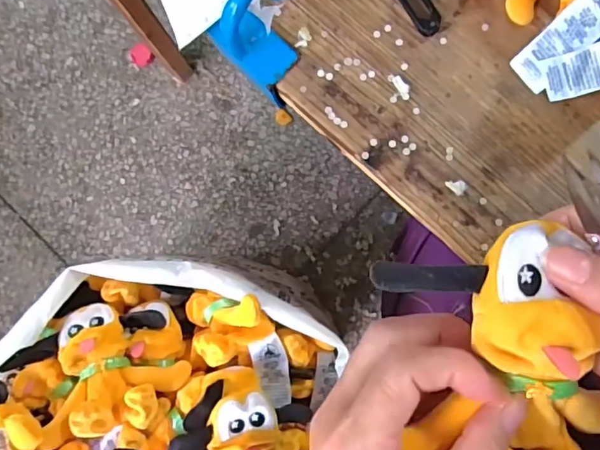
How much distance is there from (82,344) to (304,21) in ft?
1.035

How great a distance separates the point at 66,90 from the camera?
3.563ft

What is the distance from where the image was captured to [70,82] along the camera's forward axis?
108.7 cm

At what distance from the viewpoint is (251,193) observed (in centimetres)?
102.9

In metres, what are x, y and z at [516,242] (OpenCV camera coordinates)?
(0.088, 0.007, 0.194)

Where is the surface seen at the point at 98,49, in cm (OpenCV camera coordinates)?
(-40.4, -35.8, 108.9)

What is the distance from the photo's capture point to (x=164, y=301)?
0.497 m

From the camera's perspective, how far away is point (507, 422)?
0.197 meters

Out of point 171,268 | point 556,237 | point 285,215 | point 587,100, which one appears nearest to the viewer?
point 556,237

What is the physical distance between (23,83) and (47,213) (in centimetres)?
26.7

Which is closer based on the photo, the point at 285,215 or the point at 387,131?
the point at 387,131

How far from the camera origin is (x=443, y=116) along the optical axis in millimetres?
362

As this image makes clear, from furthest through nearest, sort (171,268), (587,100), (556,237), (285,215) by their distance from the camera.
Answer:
(285,215) > (171,268) > (587,100) > (556,237)

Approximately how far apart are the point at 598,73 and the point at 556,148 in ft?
0.189

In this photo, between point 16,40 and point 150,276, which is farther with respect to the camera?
point 16,40

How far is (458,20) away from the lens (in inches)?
14.36

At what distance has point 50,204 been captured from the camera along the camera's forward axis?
3.507 feet

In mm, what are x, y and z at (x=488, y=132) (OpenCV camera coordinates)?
(139, -68, 356)

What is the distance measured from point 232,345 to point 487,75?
0.299 meters

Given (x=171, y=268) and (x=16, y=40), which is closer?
(x=171, y=268)

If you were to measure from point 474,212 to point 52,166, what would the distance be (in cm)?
95.4

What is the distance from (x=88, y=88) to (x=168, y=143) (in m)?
0.198

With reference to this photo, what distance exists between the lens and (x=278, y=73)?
376 mm
